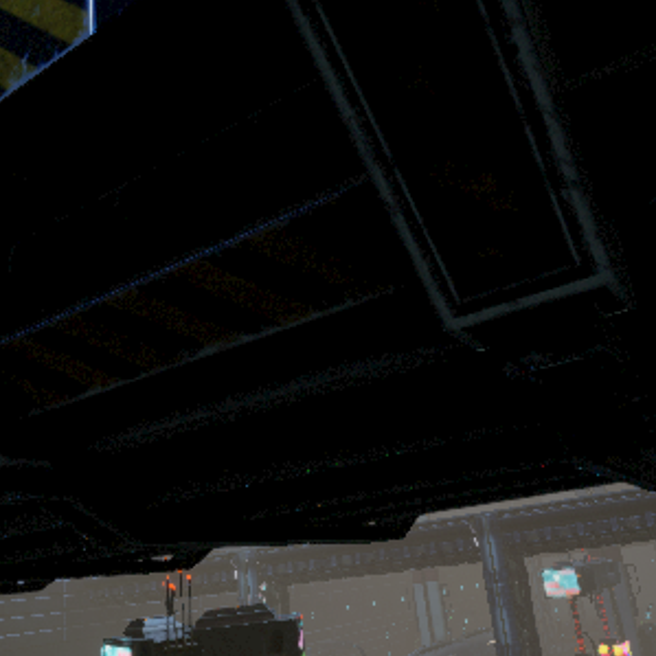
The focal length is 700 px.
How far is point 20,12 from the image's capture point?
4.10ft

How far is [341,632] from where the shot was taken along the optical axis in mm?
64499

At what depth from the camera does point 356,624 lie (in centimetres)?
6712

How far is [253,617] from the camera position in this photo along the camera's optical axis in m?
13.9

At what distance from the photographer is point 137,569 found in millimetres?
3504

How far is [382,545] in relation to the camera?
1288 inches

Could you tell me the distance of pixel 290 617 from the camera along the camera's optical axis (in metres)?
14.4

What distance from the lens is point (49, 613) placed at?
40.3 m

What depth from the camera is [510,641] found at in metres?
28.6

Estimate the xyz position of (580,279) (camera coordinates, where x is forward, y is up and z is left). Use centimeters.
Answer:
(95, 6, -34)
